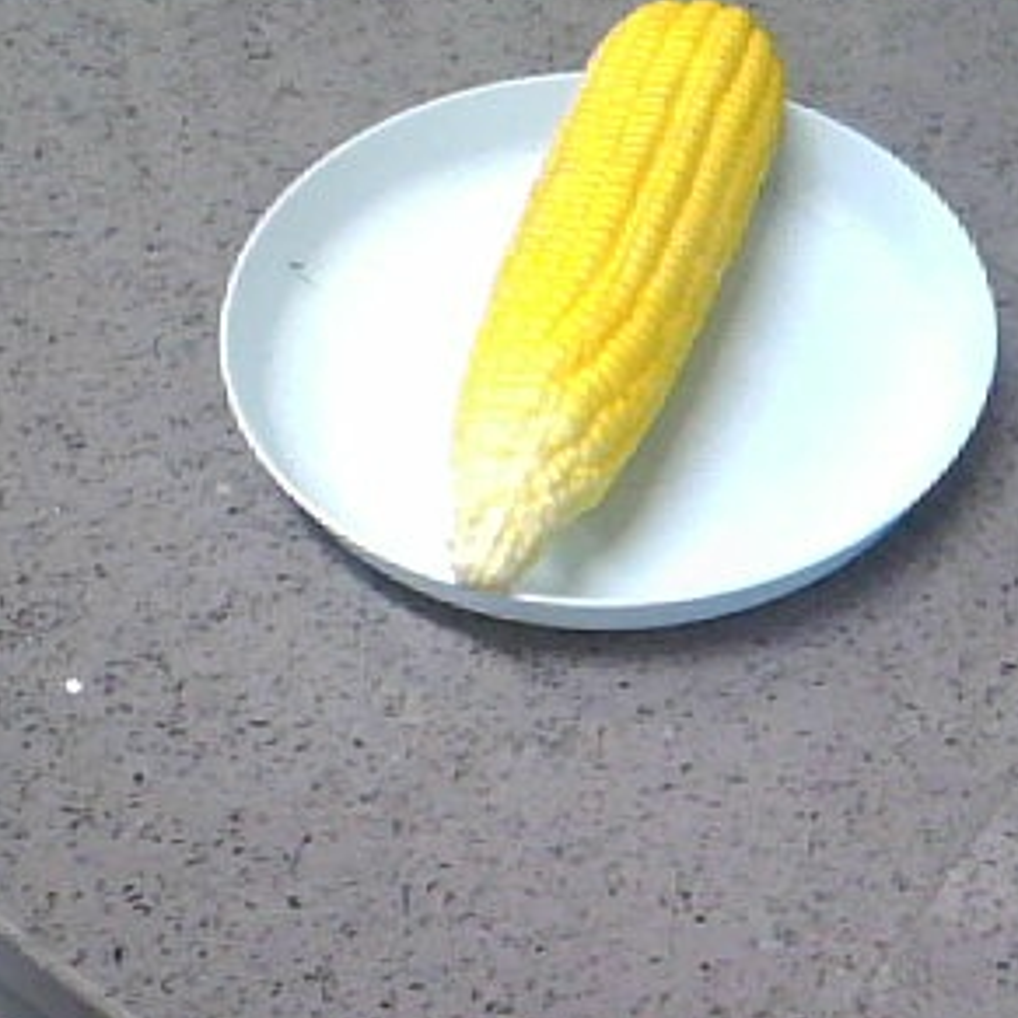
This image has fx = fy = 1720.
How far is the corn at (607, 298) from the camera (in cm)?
38.1
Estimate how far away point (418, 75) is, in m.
0.499
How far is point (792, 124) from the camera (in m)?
0.453
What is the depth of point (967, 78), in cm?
49.7
